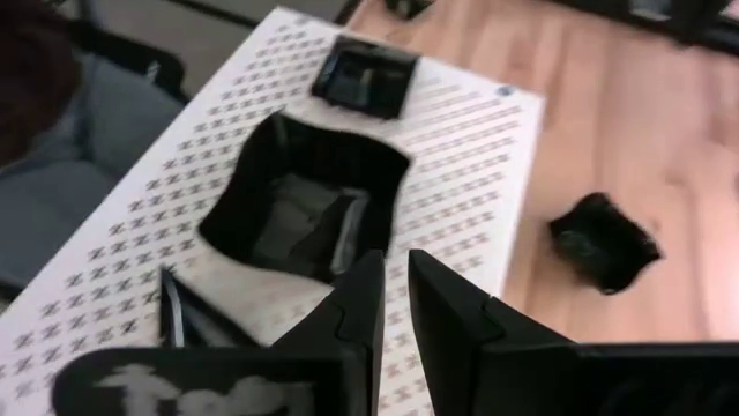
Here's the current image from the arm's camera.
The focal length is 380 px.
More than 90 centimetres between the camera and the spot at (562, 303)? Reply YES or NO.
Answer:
NO
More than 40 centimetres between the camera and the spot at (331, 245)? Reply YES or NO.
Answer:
NO
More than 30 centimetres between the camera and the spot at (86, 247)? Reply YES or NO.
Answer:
NO
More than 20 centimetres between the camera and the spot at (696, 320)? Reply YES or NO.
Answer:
YES
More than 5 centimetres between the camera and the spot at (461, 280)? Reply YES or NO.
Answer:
YES
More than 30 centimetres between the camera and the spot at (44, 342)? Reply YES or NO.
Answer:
NO
